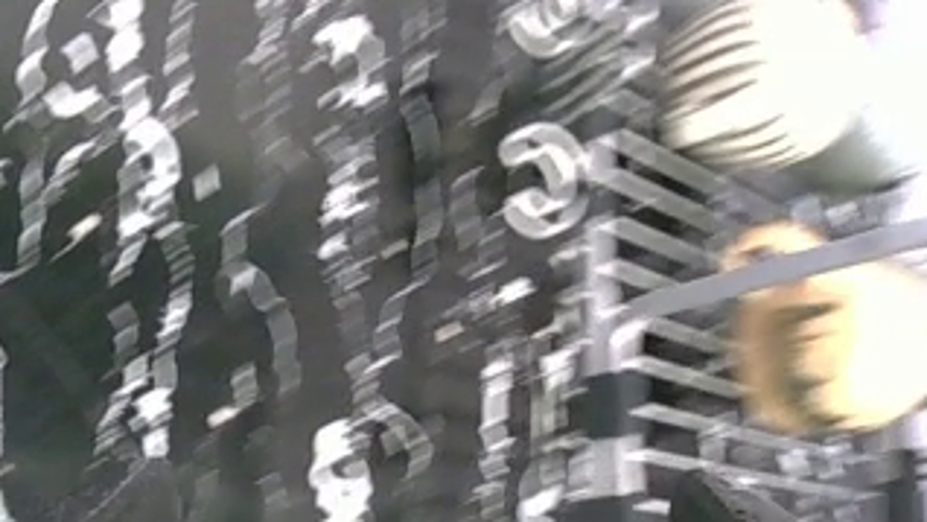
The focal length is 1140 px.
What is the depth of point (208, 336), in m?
0.455
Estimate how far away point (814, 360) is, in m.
0.598
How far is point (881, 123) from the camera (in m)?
0.655
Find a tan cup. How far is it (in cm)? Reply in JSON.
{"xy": [829, 348], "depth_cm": 59.4}
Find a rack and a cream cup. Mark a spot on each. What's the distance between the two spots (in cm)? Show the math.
Rack: at (669, 403), depth ≈ 66.5 cm
Cream cup: at (762, 74), depth ≈ 58.7 cm
Gap in the image plane ≈ 17.7 cm
Depth gap = 66.5 - 58.7 = 7.8 cm
Distance = √(gap in the image plane² + depth gap²) = √(17.7² + 7.8²) = 19.3 cm
